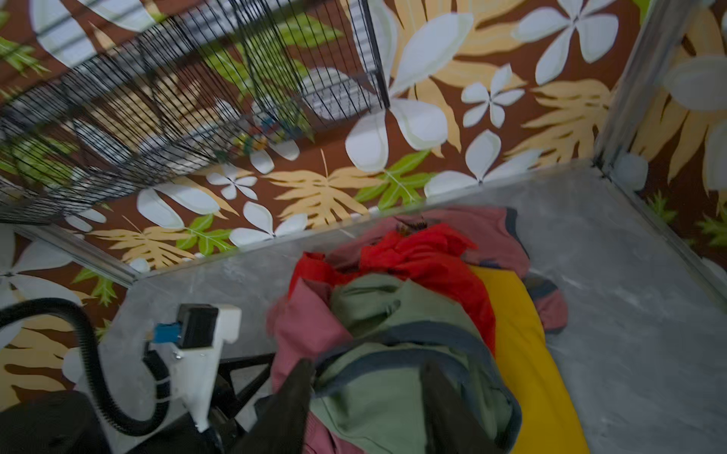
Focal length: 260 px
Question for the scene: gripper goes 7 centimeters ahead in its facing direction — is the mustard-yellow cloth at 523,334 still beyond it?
yep
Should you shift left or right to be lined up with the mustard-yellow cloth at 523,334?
right
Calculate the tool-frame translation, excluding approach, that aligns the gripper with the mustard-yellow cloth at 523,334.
20.0 centimeters to the right / 16.5 centimeters down
